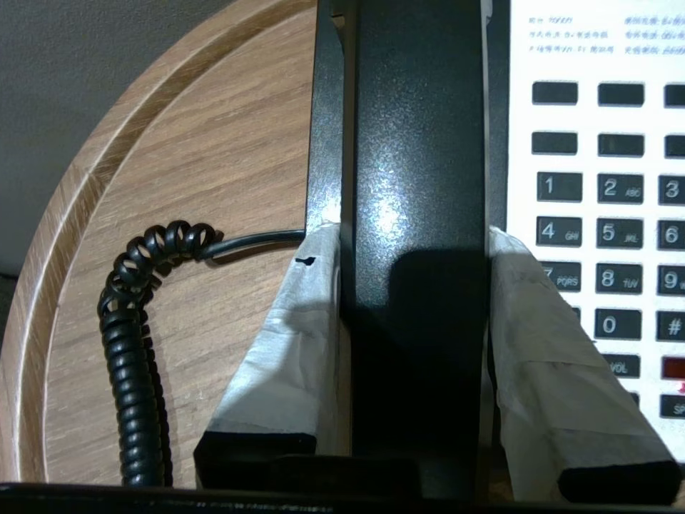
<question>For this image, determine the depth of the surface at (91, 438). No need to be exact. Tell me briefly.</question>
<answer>The camera is 19 cm from the surface at (91, 438).</answer>
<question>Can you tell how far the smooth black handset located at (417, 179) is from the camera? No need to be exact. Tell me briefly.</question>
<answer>That's 9 cm.</answer>
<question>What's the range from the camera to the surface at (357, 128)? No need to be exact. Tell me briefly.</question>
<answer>Approximately 10 cm.</answer>
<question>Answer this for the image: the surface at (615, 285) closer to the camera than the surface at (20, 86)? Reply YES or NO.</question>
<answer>YES</answer>
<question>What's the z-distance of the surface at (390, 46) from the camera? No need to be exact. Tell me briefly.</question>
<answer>It's roughly 10 cm from the lens.</answer>
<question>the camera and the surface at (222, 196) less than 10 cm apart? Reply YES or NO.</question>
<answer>NO</answer>
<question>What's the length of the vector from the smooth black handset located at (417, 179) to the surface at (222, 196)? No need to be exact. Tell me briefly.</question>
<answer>It comes to 13 cm.</answer>
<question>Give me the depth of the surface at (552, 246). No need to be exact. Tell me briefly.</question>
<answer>About 15 cm from the camera.</answer>
